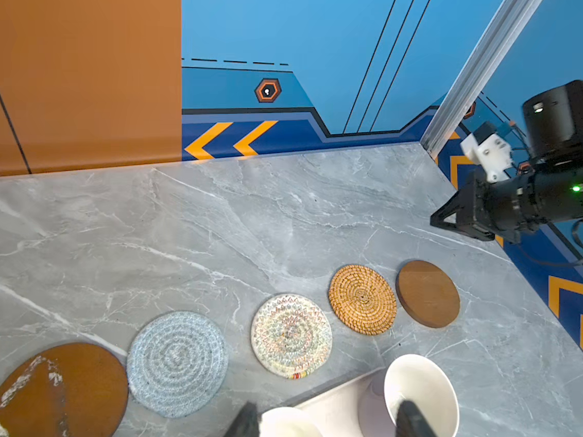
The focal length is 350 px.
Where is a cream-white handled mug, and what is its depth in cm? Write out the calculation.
Pixel: (415, 381)
Edges: (358, 413), (455, 395)
Size in the image = sqrt((455 - 358)^2 + (413 - 395)^2) = 99 px
True size: about 11.1 cm
Distance from the camera = focal length * true size / size in the image = 350 * 11.1 / 99 = 39.2 cm
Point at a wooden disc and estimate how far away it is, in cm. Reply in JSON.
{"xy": [58, 404], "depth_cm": 32.7}
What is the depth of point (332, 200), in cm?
62.6
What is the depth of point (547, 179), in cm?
36.8
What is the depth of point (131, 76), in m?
0.458
